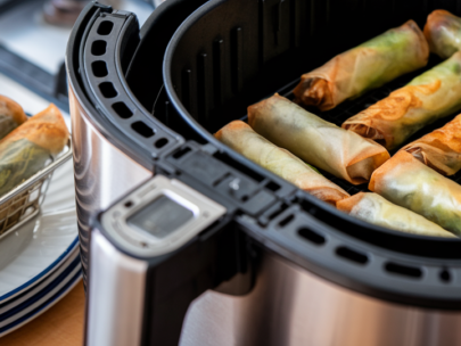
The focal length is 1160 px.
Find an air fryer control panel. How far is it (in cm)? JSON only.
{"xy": [159, 217], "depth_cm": 52.8}
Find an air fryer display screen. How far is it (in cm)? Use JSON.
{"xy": [161, 217], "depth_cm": 52.8}
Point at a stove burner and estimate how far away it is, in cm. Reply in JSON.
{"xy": [68, 2], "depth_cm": 110.9}
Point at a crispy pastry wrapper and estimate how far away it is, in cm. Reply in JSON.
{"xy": [422, 101], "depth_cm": 78.5}
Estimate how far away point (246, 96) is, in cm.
76.5
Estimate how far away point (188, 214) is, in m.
0.532
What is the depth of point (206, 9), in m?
0.687
